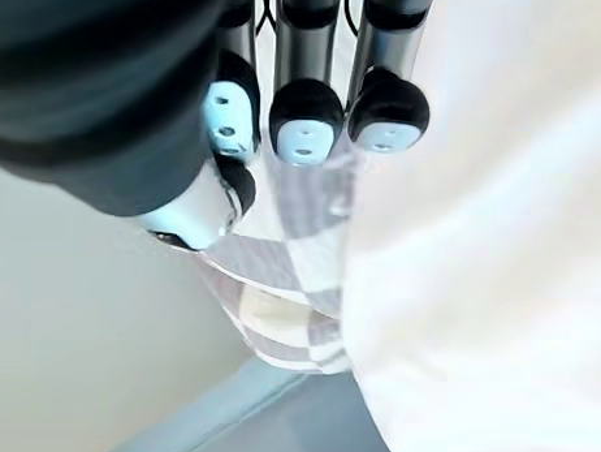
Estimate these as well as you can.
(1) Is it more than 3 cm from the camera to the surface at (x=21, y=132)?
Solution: yes
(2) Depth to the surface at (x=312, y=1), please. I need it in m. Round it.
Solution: 0.10 m
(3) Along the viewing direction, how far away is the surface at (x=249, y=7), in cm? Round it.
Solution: 10 cm
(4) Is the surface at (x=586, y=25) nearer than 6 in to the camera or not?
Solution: no
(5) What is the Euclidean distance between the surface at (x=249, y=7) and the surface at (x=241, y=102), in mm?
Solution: 25 mm
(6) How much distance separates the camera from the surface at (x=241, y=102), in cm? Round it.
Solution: 10 cm
